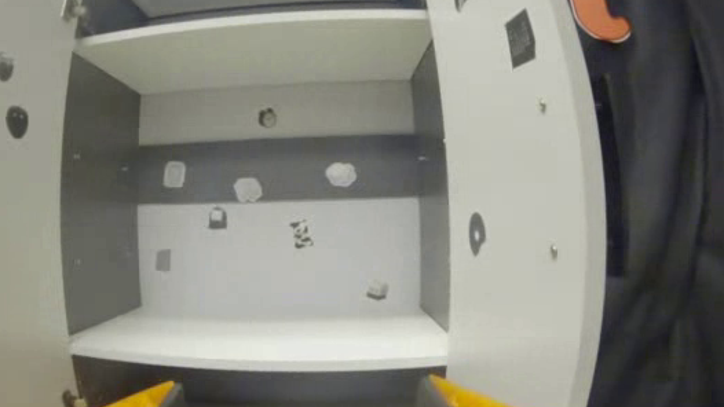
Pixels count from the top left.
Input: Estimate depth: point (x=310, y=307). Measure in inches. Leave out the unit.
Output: 24.8
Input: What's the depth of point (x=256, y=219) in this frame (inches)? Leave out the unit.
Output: 24.6
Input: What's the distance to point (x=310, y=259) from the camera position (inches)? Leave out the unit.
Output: 24.8
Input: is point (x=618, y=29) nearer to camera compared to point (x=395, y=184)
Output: No.
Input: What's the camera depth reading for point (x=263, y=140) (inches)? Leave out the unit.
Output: 24.6
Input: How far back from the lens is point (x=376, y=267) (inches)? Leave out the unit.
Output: 25.1
